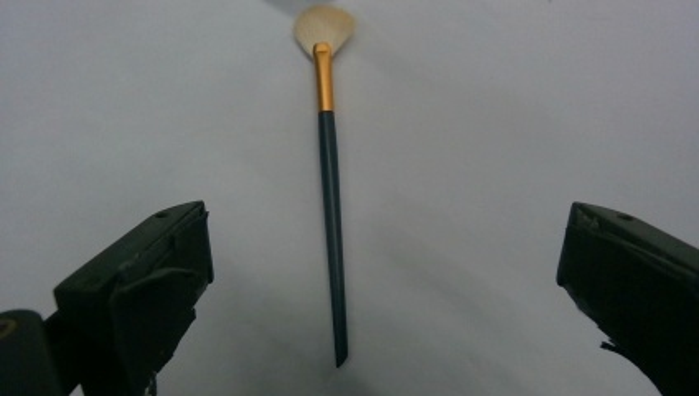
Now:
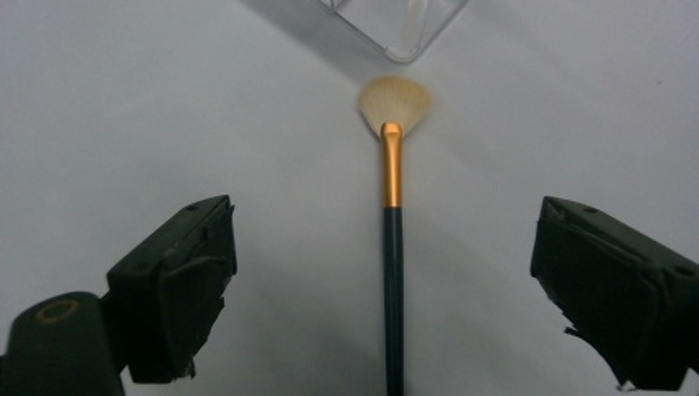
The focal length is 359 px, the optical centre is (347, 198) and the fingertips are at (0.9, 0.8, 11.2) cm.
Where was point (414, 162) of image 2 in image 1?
[345, 77]
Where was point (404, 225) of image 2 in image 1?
[337, 128]
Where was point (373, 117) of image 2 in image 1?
[306, 41]
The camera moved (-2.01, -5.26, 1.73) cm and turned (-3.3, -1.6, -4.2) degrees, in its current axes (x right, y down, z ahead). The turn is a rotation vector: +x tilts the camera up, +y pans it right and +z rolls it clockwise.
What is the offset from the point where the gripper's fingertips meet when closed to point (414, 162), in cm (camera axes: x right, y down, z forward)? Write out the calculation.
Match in image 1: (345, 77)
Lens distortion: small
Corrected for the turn = (345, 77) rotated by (3.3, 1.6, 4.2) degrees = (365, 54)
Disparity in y = 54 - 162 = -108 px
Pixels from centre = 54 - 198 = -144 px
Depth = (focal length * move down - pixels from centre * move ahead) / disparity = (359 * (-5.26) - (-144) * 1.73) / (-108) = (-1888.34 - (-249.12)) / (-108) = -1639.22 / (-108) = 15.2 cm
Right of the camera = (x - centre x) * depth / focal length = (414 - 347) * 15.2 / 359 = 2.8 cm
Down from the camera = (y - centre y) * depth / focal length = (162 - 198) * 15.2 / 359 = -1.5 cm
From the fingertips = (right, down, depth) - fingertips = (2.8, -1.5, 15.2) - (0.9, 0.8, 11.2) = (1.9, -2.3, 4.0) cm
Is that point where the fingertips would close? no
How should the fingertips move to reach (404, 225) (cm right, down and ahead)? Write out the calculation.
Match in image 1: (337, 128)
Lens distortion: small
Corrected for the turn = (337, 128) rotated by (3.3, 1.6, 4.2) degrees = (353, 106)
Disparity in y = 106 - 225 = -119 px
Pixels from centre = 106 - 198 = -92 px
Depth = (focal length * move down - pixels from centre * move ahead) / disparity = (359 * (-5.26) - (-92) * 1.73) / (-119) = (-1888.34 - (-159.16)) / (-119) = -1729.18 / (-119) = 14.5 cm
Right of the camera = (x - centre x) * depth / focal length = (404 - 347) * 14.5 / 359 = 2.3 cm
Down from the camera = (y - centre y) * depth / focal length = (225 - 198) * 14.5 / 359 = 1.1 cm
From the fingertips = (right, down, depth) - fingertips = (2.3, 1.1, 14.5) - (0.9, 0.8, 11.2) = (1.4, 0.3, 3.3) cm
Is that point where the fingertips would close? no
